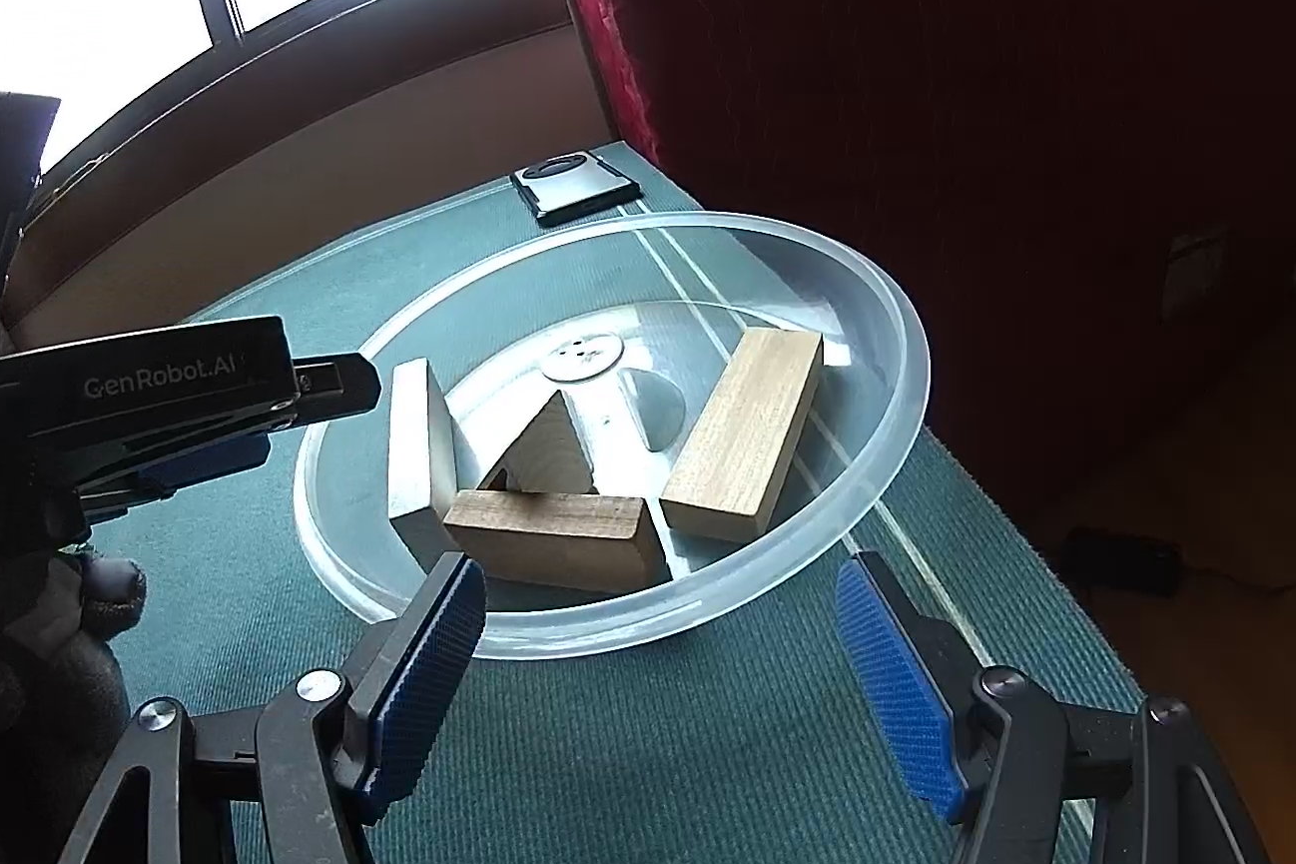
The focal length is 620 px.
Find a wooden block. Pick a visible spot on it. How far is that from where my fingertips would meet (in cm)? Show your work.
Where the fingertips would meet: at (670, 566), depth ≈ 12.9 cm
Wooden block: at (724, 485), depth ≈ 17.6 cm
Ahead = object depth - fingertip depth = 17.6 - 12.9 = 4.7 cm
Right of the fingertips ≈ 1.6 cm
Down from the fingertips ≈ -1.1 cm
Distance = √(ahead² + right² + down²) = √(4.7² + 1.6² + (-1.1)²) = 5.1 cm
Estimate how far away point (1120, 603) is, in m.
0.707
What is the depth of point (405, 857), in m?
0.114
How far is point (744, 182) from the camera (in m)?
0.509
